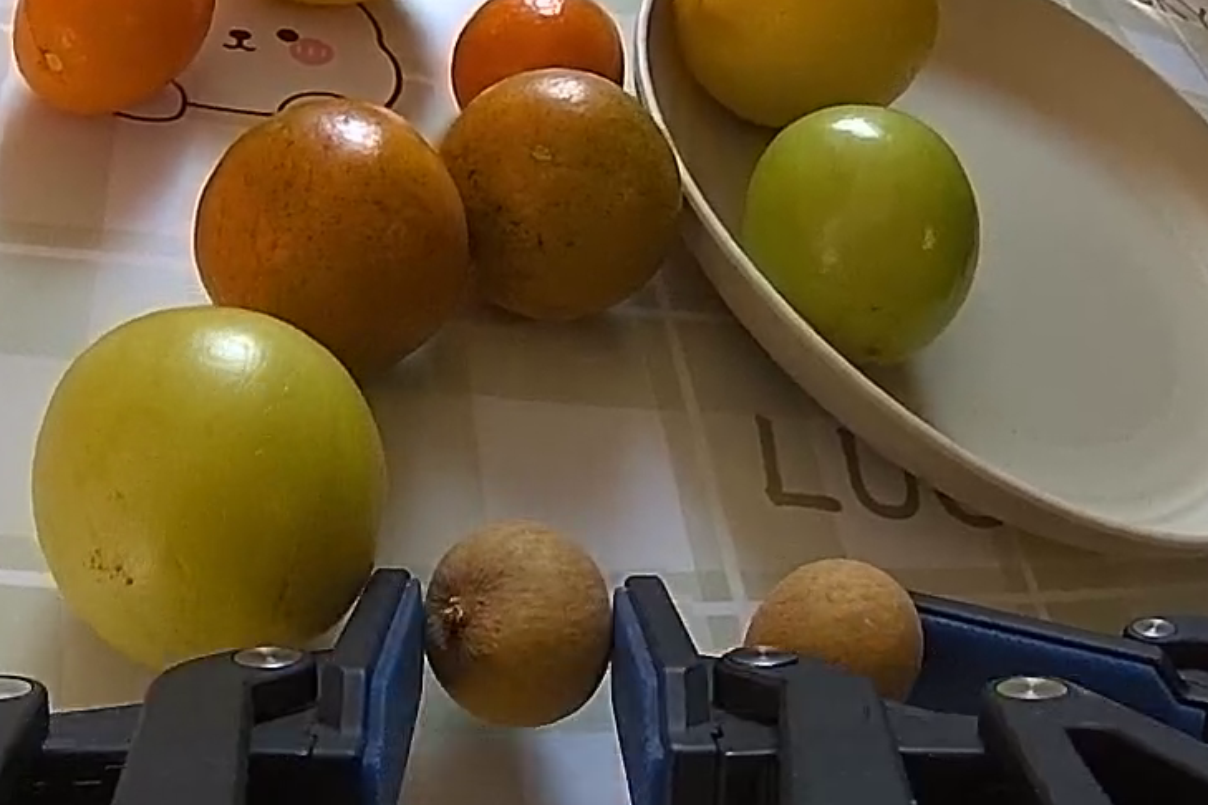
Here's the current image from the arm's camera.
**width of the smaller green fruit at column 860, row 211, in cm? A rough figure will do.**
5 centimeters

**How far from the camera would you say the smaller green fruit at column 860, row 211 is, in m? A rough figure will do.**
0.21 meters

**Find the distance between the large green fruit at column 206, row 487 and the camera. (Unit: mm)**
136 millimeters

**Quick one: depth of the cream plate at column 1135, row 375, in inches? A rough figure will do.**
10 inches

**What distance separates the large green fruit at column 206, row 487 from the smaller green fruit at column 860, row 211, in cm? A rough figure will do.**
13 centimeters

